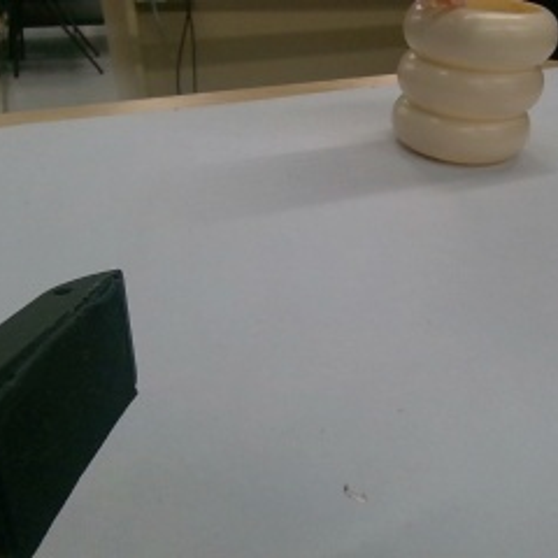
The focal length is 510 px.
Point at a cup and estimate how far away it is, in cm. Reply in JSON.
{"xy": [468, 87], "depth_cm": 32.9}
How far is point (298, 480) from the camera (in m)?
0.161
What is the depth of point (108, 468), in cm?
16.0
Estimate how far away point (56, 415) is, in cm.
6.8
